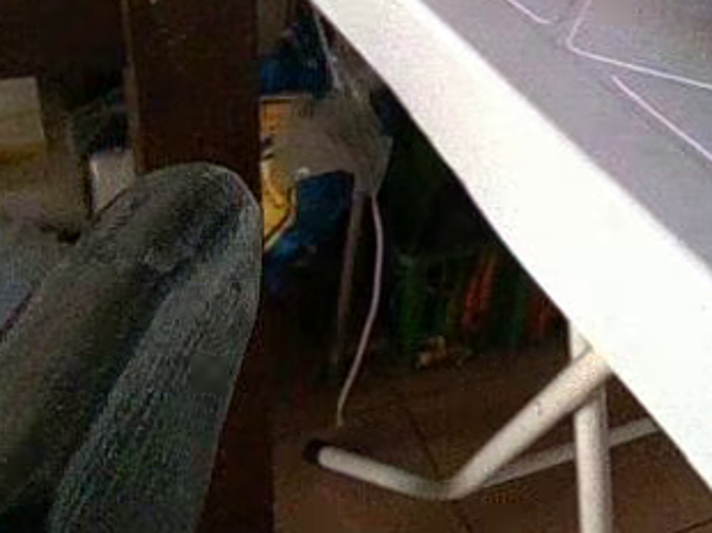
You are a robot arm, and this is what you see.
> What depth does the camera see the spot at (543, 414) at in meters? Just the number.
0.702
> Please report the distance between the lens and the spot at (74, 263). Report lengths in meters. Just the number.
0.080
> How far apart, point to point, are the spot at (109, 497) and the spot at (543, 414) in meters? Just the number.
0.660
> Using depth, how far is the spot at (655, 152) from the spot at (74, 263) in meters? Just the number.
0.171
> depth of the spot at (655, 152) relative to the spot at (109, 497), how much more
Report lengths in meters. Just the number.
0.150
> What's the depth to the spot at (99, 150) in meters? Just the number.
0.992
